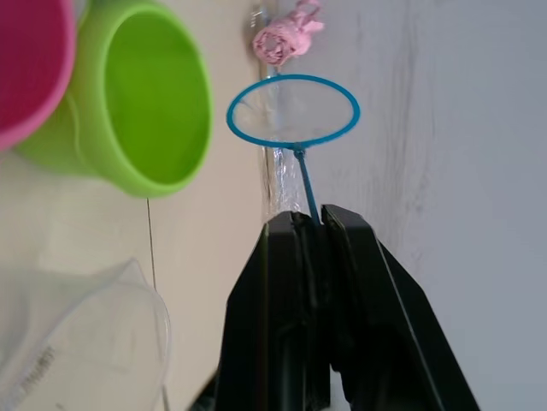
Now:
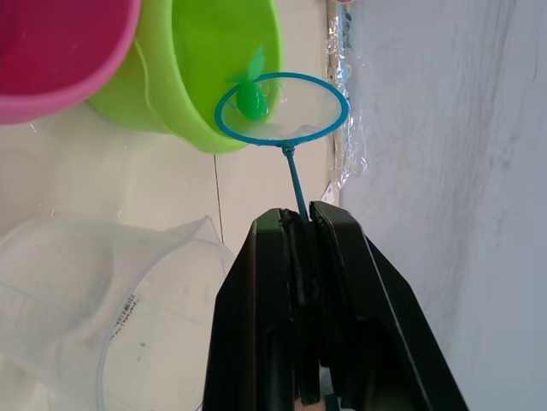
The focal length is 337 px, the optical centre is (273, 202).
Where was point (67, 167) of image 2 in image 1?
out of view
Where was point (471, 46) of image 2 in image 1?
[383, 108]
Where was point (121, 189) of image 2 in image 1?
[46, 236]
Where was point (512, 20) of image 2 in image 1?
[413, 90]
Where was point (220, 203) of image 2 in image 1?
[152, 248]
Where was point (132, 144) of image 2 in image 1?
[61, 190]
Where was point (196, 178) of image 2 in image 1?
[127, 224]
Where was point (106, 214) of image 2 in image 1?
[27, 261]
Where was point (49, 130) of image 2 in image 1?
out of view
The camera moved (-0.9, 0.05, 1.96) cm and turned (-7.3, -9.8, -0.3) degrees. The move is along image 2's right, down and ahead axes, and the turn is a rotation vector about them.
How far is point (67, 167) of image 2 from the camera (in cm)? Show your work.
In image 1: out of view, so can't triangulate
Depth ≈ 19.4 cm
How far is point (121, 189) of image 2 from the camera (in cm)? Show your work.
In image 1: (46, 236)
Lens distortion: small
Corrected for the turn = (46, 236) rotated by (7.3, 9.8, 0.3) degrees = (123, 191)
Shift in x = 123 − 121 = 2 px, too small to triangulate
Depth ≈ 22.9 cm
